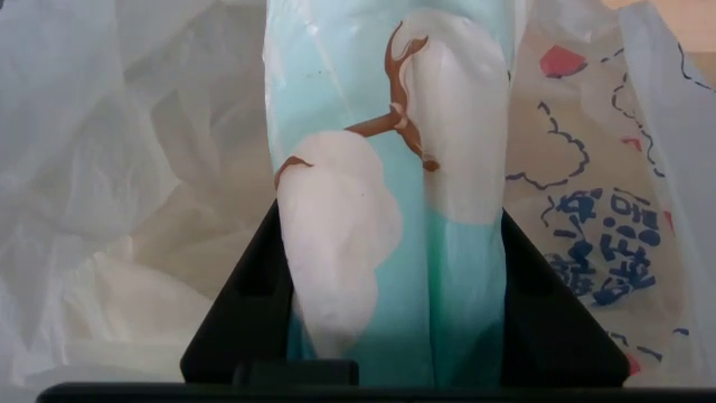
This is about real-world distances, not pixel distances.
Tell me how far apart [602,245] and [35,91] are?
239mm

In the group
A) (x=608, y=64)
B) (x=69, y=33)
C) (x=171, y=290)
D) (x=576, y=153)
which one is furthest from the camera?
(x=576, y=153)

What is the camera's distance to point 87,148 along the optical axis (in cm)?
13.1

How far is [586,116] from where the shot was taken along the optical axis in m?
0.230

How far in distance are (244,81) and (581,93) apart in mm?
202

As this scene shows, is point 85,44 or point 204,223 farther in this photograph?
point 204,223

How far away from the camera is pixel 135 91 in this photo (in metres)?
0.144

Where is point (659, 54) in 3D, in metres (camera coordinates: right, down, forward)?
(0.136, -0.067, 0.164)

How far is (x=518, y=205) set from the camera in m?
0.217

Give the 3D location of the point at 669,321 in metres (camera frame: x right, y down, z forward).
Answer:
(0.128, 0.048, 0.151)

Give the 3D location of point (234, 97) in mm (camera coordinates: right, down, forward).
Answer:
(-69, -59, 204)

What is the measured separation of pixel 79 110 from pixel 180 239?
0.293ft

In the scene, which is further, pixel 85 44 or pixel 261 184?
pixel 261 184

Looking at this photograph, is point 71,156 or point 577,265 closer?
point 71,156

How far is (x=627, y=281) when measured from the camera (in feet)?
0.551

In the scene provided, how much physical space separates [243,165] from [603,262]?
20.6 centimetres

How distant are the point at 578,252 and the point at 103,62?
0.223m

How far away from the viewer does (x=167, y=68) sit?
157mm

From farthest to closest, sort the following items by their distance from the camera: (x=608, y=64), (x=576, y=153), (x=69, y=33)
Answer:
(x=576, y=153), (x=608, y=64), (x=69, y=33)

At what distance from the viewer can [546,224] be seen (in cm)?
20.3

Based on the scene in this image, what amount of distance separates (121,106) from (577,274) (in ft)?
0.702

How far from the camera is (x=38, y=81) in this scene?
107 millimetres

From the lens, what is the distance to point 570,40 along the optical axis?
21.2 cm
